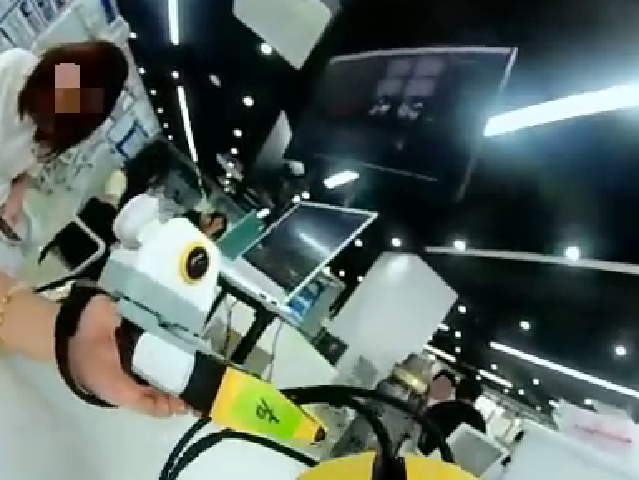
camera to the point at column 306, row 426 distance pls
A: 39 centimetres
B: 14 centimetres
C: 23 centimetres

B

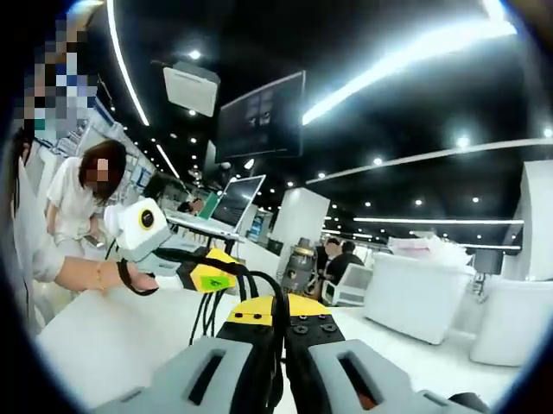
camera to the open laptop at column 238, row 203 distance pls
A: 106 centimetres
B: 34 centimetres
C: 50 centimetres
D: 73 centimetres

D

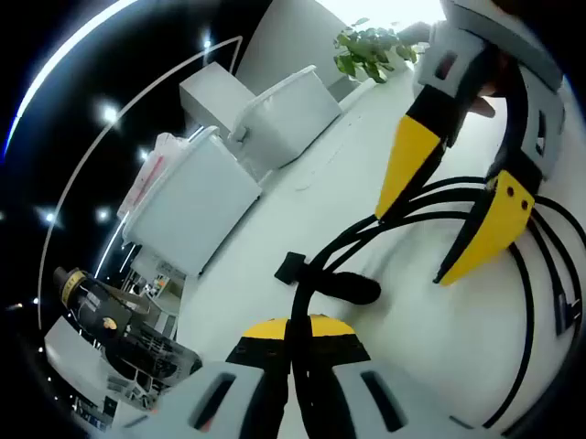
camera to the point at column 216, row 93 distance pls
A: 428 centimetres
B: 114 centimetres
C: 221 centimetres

C

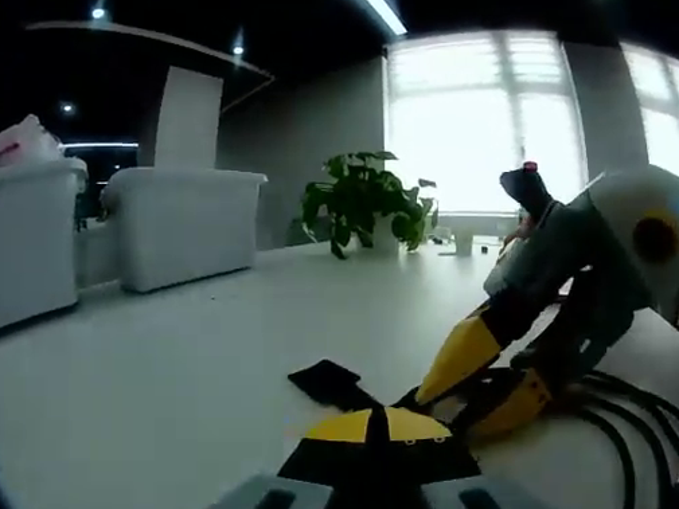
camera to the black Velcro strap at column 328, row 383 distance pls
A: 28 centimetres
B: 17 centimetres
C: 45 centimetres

B

